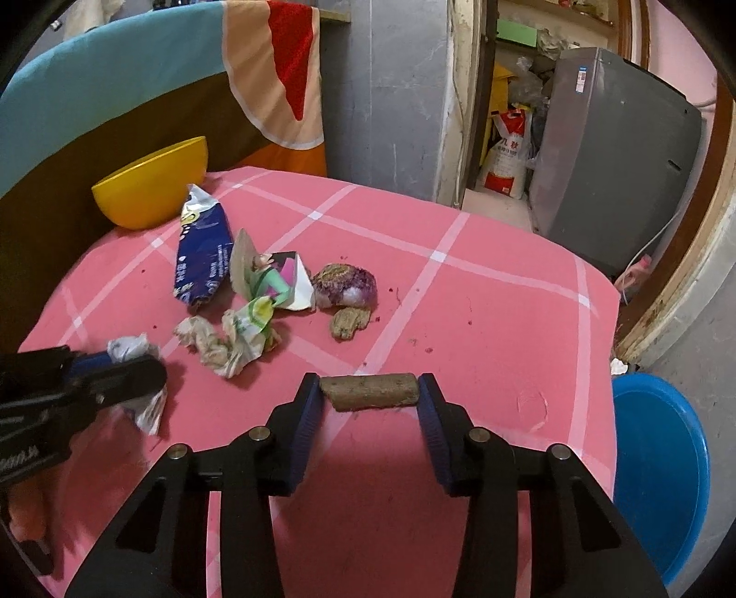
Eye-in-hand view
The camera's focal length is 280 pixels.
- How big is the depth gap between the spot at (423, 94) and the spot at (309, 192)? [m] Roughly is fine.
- 0.19 m
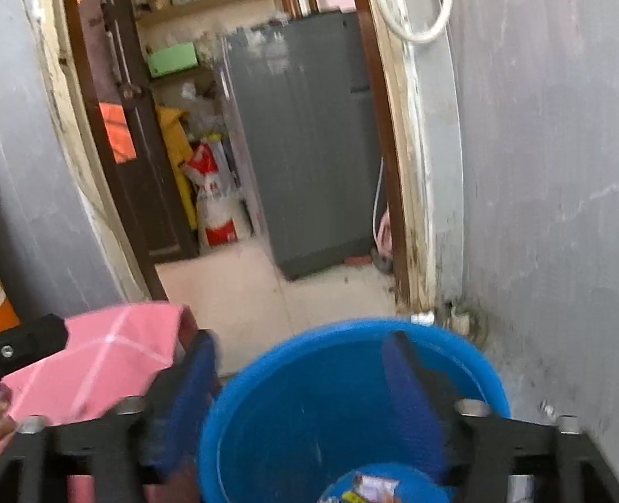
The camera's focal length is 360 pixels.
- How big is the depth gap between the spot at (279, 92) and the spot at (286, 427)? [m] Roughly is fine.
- 0.56 m
